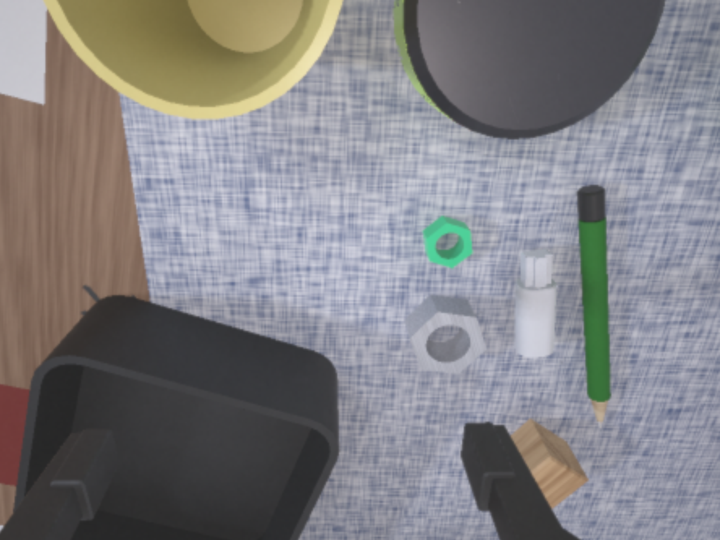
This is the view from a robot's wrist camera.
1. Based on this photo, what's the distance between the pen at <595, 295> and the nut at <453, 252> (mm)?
~70 mm
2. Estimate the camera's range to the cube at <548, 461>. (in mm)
252 mm from the camera.
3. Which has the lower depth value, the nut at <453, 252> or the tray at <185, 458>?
The nearer one is the nut.
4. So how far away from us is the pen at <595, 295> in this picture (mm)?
Maybe 232 mm.
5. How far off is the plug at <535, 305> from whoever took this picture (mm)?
Maybe 228 mm.
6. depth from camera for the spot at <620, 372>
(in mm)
About 266 mm.
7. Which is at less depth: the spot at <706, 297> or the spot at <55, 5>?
The spot at <55, 5> is closest.
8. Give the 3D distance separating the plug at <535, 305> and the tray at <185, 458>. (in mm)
I'd say 204 mm.
